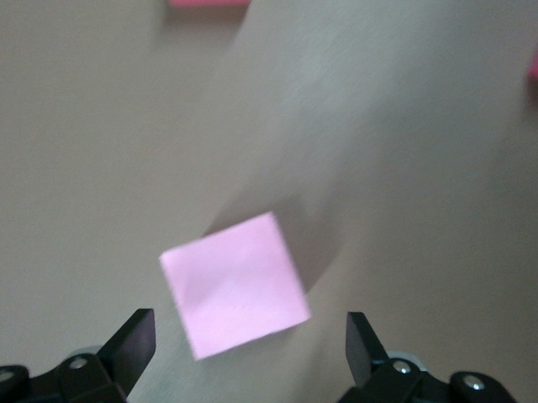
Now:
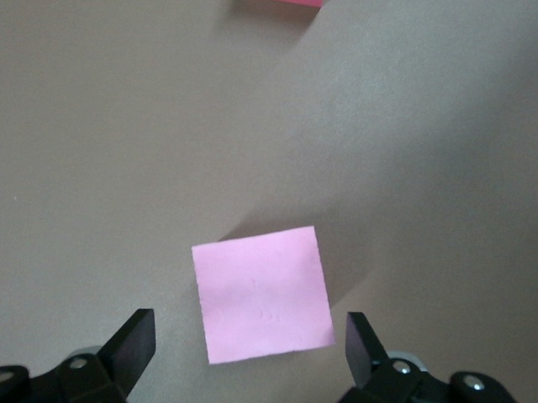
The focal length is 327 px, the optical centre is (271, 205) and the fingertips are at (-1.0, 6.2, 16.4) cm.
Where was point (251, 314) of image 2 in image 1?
[227, 306]
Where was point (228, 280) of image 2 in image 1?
[200, 277]
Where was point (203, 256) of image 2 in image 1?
[173, 260]
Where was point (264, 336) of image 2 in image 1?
[241, 324]
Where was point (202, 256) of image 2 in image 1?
[172, 260]
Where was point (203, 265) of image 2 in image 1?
[176, 268]
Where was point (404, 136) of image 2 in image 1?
[352, 110]
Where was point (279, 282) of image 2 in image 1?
[247, 272]
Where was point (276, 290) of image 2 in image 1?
[245, 280]
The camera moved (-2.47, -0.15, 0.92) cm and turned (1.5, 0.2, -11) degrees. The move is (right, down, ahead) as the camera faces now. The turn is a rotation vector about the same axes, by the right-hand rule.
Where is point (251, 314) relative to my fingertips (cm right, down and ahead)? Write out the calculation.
Same point in image 1: (227, 306)
Lens distortion: small
Corrected for the turn = (227, 306) rotated by (-1.5, -0.2, 11) degrees = (206, 305)
Shift in x = 206 - 251 = -45 px
Pixels from centre = 206 - 271 = -65 px
Depth = (focal length * move right - pixels from centre * move ahead) / shift = (327 * (-2.47) - (-65) * 0.92) / (-45) = (-807.69 - (-59.8)) / (-45) = -747.89 / (-45) = 16.6 cm
Right of the camera = (x - centre x) * depth / focal length = (251 - 271) * 16.6 / 327 = -1.0 cm
Down from the camera = (y - centre y) * depth / focal length = (314 - 205) * 16.6 / 327 = 5.5 cm
From the fingertips = (right, down, depth) - fingertips = (-1.0, 5.5, 16.6) - (-1.0, 6.2, 16.4) = (0.0, -0.7, 0.2) cm
Is that point where the fingertips would close? yes
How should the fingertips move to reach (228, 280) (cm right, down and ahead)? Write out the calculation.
Same point in image 1: (200, 277)
Lens distortion: small
Corrected for the turn = (200, 277) rotated by (-1.5, -0.2, 11) degrees = (185, 271)
Shift in x = 185 - 228 = -43 px
Pixels from centre = 185 - 271 = -86 px
Depth = (focal length * move right - pixels from centre * move ahead) / shift = (327 * (-2.47) - (-86) * 0.92) / (-43) = (-807.69 - (-79.12)) / (-43) = -728.57 / (-43) = 16.9 cm
Right of the camera = (x - centre x) * depth / focal length = (228 - 271) * 16.9 / 327 = -2.2 cm
Down from the camera = (y - centre y) * depth / focal length = (280 - 205) * 16.9 / 327 = 3.9 cm
From the fingertips = (right, down, depth) - fingertips = (-2.2, 3.9, 16.9) - (-1.0, 6.2, 16.4) = (-1.2, -2.3, 0.5) cm
Is that point where the fingertips would close? no
